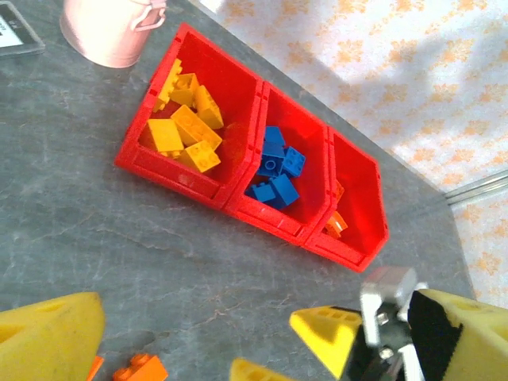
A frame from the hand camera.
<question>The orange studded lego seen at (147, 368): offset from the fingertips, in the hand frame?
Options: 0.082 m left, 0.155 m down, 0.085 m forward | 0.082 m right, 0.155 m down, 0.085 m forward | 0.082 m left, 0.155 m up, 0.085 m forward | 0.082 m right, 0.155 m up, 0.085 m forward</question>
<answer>0.082 m left, 0.155 m down, 0.085 m forward</answer>
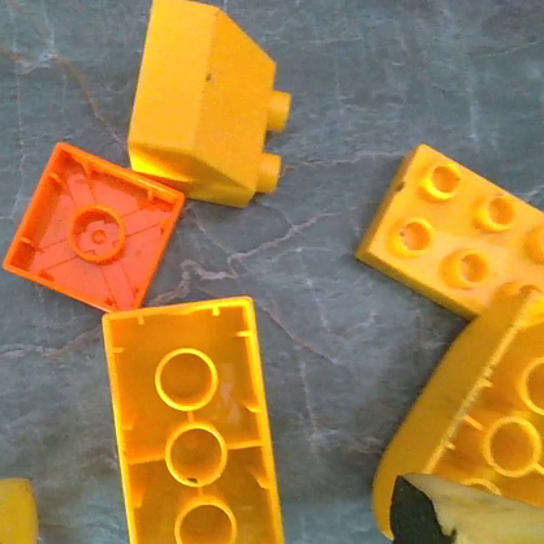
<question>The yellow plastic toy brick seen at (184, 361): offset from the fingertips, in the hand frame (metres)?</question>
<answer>0.005 m left, 0.015 m up, 0.026 m forward.</answer>
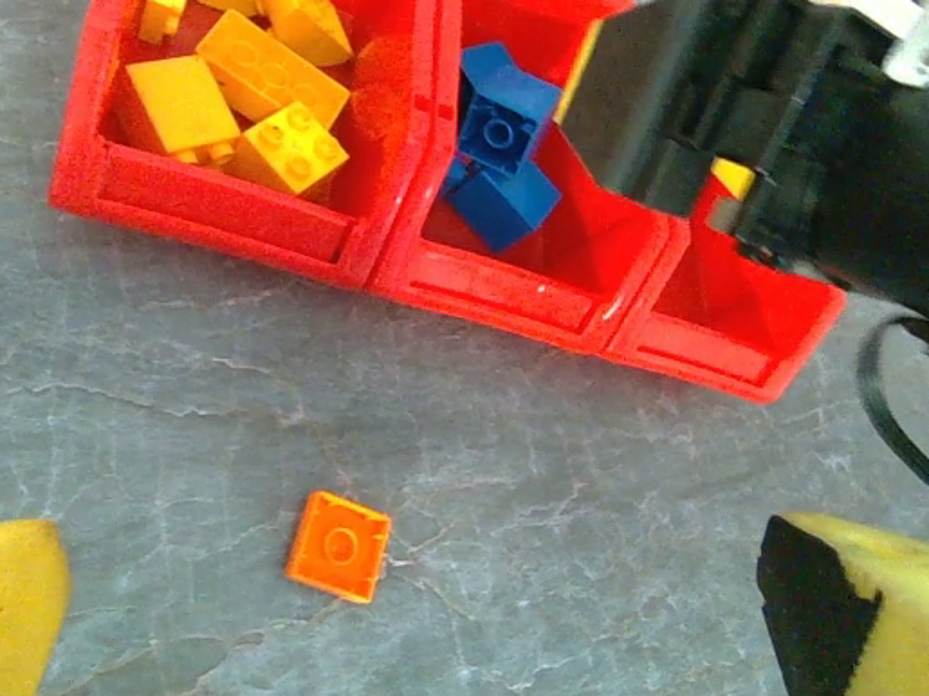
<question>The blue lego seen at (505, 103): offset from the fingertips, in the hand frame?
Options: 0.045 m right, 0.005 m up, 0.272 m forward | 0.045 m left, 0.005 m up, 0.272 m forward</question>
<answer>0.045 m right, 0.005 m up, 0.272 m forward</answer>
